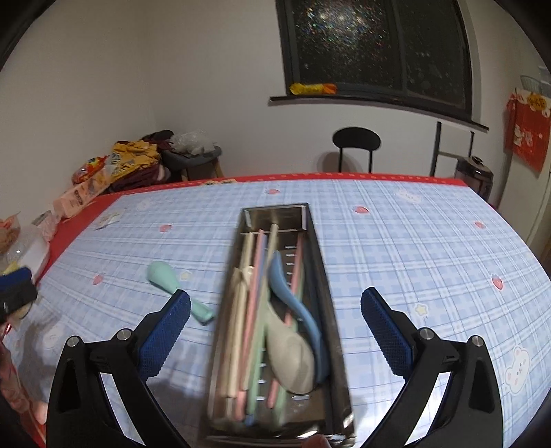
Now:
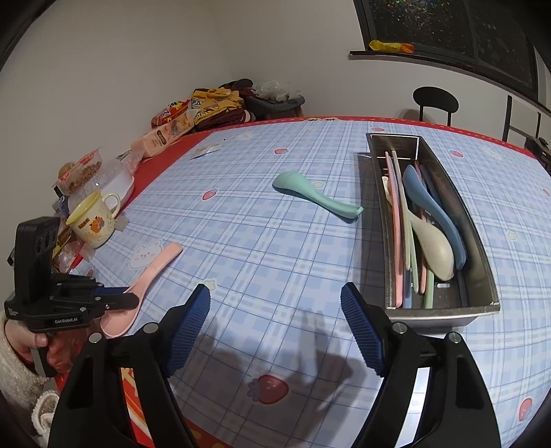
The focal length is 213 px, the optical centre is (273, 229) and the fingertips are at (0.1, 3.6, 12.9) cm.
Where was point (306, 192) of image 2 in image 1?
[168, 287]
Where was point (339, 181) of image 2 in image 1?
[206, 271]
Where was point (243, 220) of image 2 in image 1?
[117, 314]
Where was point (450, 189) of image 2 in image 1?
[322, 276]
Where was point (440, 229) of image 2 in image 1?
[302, 334]
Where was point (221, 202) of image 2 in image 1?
[105, 290]
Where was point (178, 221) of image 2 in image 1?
[74, 305]
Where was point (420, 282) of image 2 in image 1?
[268, 397]
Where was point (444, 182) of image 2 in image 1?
[318, 267]
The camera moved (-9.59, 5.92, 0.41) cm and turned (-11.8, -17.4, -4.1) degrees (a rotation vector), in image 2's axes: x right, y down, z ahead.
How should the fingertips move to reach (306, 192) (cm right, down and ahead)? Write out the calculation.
In image 1: (168, 287)
Lens distortion: too large to triangulate
Estimated depth ≈ 26.2 cm
Right of the camera ≈ 4.1 cm
Down from the camera ≈ -4.7 cm
Offset = (right, down, depth) - fingertips = (4.1, -4.7, 26.2) - (0.1, 3.6, 12.9) = (4.0, -8.3, 13.3) cm
Between the fingers? no
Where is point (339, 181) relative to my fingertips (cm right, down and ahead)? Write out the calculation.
In image 1: (206, 271)
Lens distortion: too large to triangulate
Estimated depth ≈ 27.9 cm
Right of the camera ≈ 9.0 cm
Down from the camera ≈ -6.6 cm
Offset = (right, down, depth) - fingertips = (9.0, -6.6, 27.9) - (0.1, 3.6, 12.9) = (8.9, -10.2, 15.0) cm
Between the fingers? no
